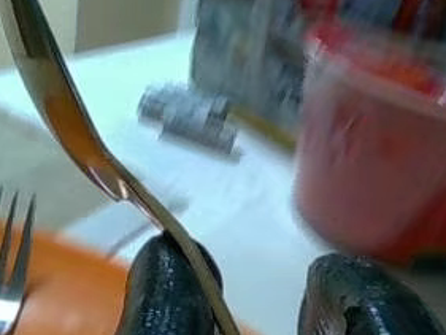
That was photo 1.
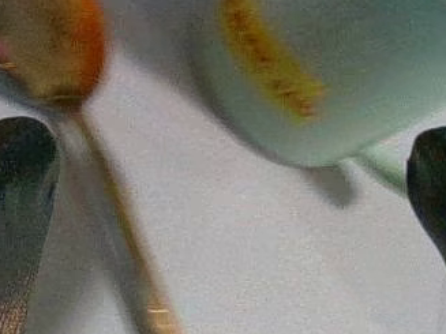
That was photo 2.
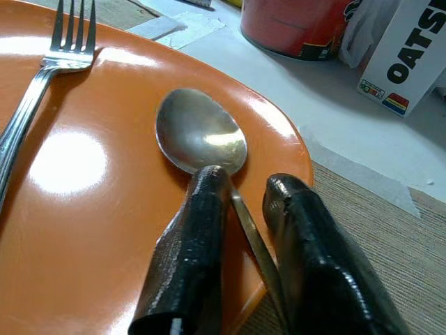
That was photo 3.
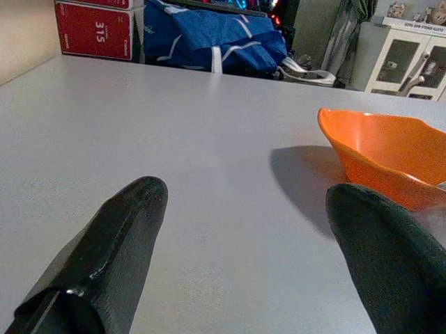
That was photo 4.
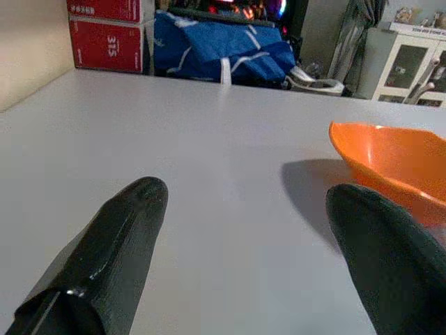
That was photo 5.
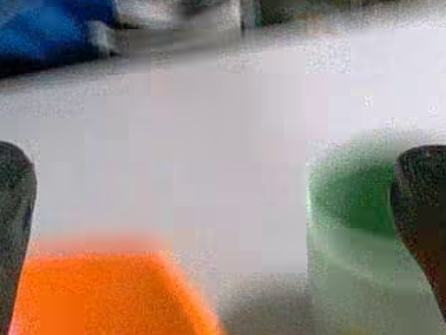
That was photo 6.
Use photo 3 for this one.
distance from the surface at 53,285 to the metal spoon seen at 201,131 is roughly 3.4 in
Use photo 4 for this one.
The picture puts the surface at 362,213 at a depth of 3.2 in.
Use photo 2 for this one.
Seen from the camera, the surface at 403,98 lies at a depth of 5.3 in.
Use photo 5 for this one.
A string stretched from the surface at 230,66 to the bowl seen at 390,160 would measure 17.4 in.
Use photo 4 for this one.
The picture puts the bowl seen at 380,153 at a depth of 14.1 in.
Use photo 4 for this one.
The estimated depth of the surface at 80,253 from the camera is 2.4 in.
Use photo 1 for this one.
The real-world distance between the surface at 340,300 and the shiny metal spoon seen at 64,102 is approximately 2.3 in.
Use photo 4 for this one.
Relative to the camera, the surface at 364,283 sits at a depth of 3.2 in.
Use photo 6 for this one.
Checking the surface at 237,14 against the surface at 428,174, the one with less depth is the surface at 428,174.
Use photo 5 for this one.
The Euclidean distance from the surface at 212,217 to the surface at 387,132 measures 10.5 in.
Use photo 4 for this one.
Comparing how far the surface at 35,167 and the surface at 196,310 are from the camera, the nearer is the surface at 196,310.
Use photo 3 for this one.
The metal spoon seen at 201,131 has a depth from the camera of 5.6 in.
